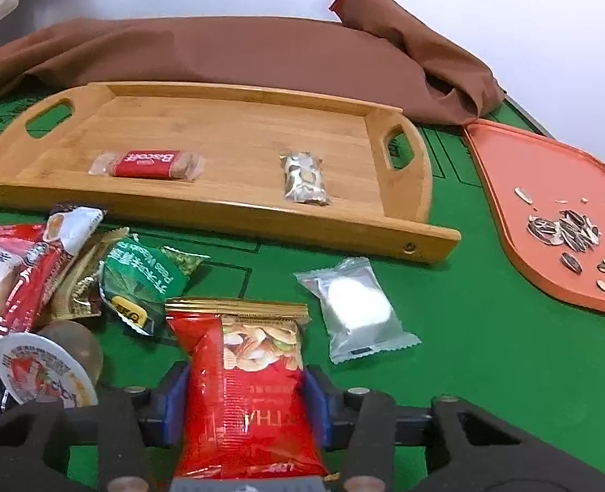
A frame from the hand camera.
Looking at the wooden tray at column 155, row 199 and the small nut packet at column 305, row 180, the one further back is the small nut packet.
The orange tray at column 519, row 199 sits 357 mm from the camera.
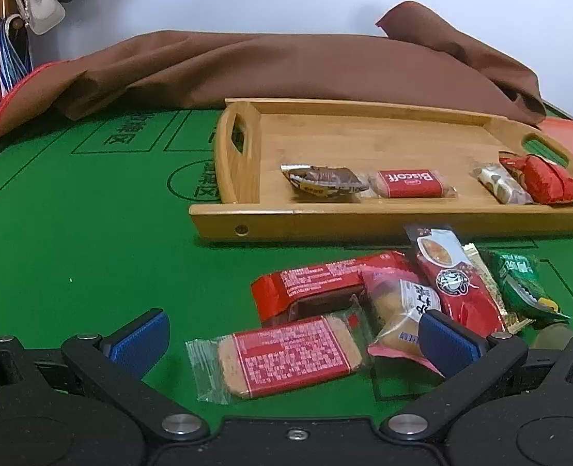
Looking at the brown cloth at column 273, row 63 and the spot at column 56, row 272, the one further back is the brown cloth at column 273, row 63.
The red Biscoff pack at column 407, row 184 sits 288 mm from the camera.
